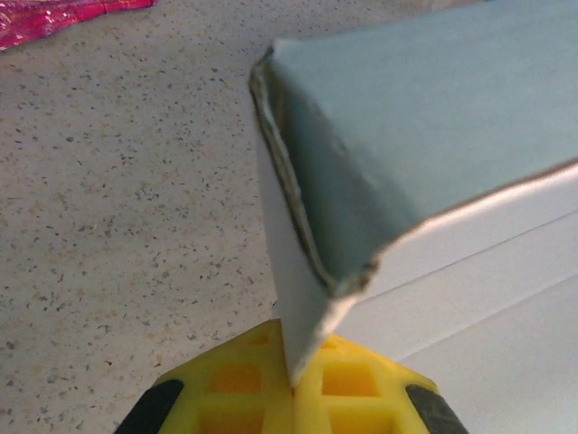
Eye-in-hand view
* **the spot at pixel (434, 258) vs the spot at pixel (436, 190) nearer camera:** The spot at pixel (436, 190).
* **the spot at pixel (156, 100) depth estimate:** 22.1 cm.
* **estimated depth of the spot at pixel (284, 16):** 30.9 cm.
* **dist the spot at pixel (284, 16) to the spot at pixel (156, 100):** 15.8 cm.
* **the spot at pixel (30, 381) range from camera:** 14.6 cm.
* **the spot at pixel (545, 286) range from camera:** 18.4 cm.
